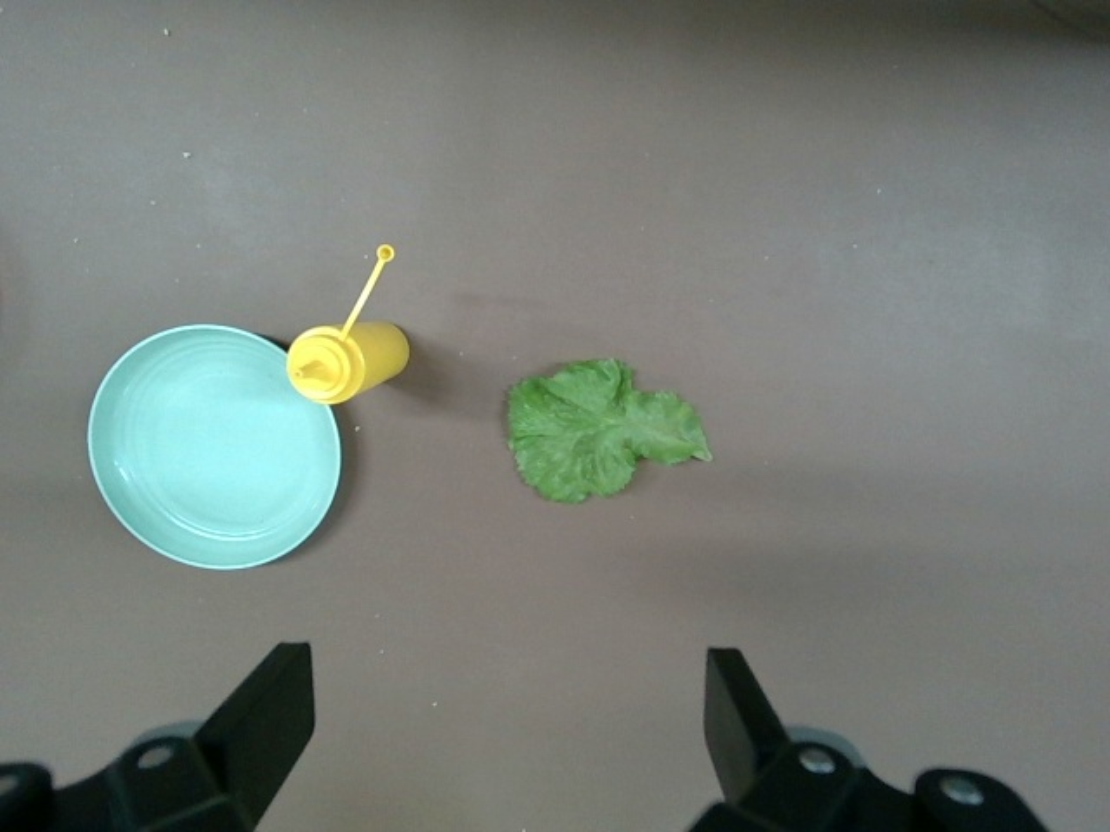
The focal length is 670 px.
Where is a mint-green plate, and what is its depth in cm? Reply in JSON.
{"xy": [214, 458], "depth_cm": 54.9}
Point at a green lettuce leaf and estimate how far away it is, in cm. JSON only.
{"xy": [583, 425], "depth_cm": 54.7}
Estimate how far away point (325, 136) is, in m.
0.515
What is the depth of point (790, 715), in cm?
60.3
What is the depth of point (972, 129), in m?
0.523
